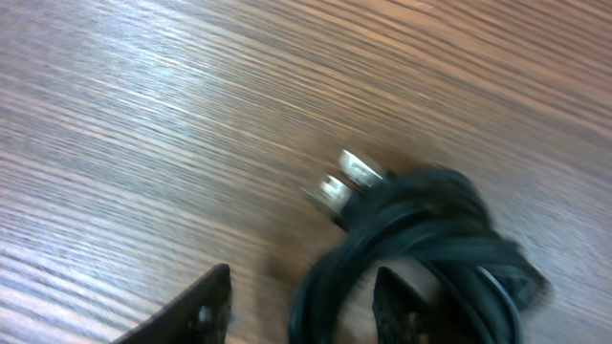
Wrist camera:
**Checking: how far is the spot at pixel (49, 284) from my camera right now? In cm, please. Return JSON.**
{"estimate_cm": 11.3}

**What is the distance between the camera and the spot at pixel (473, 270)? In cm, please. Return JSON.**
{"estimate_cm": 10.2}

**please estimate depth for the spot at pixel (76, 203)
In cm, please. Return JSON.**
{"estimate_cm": 11.1}

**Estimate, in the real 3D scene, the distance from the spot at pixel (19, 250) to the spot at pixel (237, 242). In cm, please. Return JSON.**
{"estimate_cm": 8.0}

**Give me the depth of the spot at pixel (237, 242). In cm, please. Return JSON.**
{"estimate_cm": 11.4}

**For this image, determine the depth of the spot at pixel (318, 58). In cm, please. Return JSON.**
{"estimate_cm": 11.0}

